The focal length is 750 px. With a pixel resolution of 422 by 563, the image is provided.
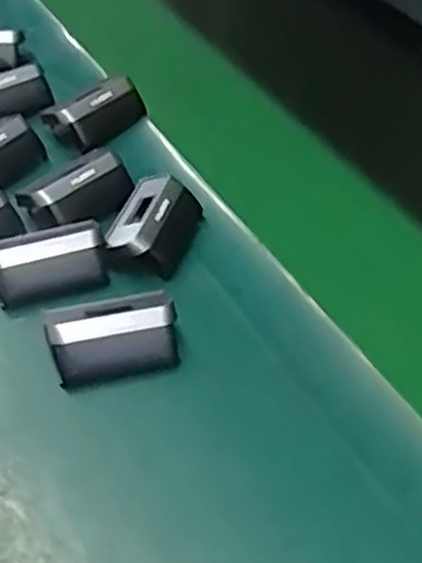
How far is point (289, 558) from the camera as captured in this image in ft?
1.124

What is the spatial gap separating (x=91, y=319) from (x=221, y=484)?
0.116 metres

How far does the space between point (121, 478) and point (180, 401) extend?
5.5cm

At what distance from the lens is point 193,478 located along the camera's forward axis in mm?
371

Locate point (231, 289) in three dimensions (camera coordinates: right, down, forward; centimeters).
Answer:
(1.2, 0.6, 47.1)

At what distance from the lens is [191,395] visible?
404mm

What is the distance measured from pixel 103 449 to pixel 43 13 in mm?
498

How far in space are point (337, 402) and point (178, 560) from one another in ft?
0.408

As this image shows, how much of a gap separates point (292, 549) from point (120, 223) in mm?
235

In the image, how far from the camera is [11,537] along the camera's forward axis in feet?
1.114

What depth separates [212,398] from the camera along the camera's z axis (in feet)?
1.321

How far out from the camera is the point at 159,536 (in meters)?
0.348

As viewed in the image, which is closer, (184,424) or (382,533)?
(382,533)

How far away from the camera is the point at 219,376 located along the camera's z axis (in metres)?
0.414

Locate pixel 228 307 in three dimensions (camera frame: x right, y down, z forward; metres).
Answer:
(0.010, 0.017, 0.456)

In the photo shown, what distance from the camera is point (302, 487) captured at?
14.53 inches

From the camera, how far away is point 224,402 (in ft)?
1.318

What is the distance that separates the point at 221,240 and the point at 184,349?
106 millimetres

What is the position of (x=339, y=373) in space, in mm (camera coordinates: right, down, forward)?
(71, 53, 420)
